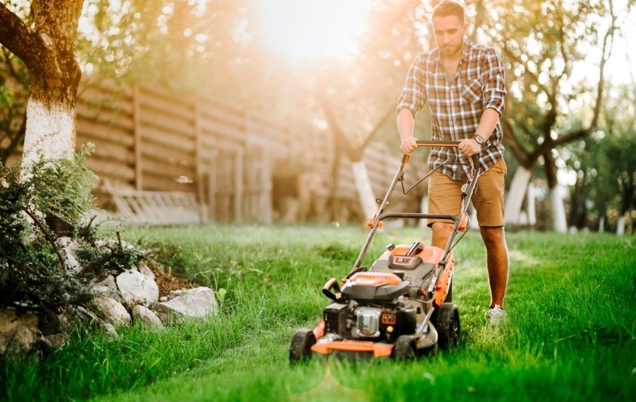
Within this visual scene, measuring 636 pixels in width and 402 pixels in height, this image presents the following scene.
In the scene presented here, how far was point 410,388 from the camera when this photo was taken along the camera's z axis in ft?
9.34

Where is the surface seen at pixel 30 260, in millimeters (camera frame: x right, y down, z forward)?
(-1862, 384, 4059)

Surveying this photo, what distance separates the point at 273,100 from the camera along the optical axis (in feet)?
58.4

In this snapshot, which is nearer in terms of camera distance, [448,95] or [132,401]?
[132,401]

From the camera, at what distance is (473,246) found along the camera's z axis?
862cm

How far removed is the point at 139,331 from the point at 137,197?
7.07 metres

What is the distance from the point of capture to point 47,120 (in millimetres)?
5371

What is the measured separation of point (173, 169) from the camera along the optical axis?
40.6ft

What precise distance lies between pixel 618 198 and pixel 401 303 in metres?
21.8

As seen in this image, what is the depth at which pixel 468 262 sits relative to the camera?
7.43m

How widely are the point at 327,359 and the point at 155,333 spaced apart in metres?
1.51

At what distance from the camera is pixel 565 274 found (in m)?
5.82

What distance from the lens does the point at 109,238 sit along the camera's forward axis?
5219mm

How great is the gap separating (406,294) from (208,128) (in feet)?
34.3

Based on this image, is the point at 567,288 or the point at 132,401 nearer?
the point at 132,401

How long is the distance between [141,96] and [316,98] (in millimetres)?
3469

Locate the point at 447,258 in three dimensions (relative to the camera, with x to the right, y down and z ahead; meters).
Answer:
(0.82, 0.37, 3.96)

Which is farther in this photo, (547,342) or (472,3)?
(472,3)

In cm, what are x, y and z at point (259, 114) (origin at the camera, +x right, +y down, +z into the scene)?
(-142, -210, 1515)

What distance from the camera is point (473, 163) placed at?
4242 millimetres

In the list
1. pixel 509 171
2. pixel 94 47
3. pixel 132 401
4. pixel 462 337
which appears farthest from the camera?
pixel 509 171

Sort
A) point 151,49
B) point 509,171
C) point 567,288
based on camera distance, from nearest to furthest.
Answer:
point 567,288 < point 151,49 < point 509,171

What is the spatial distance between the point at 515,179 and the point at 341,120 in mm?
4975
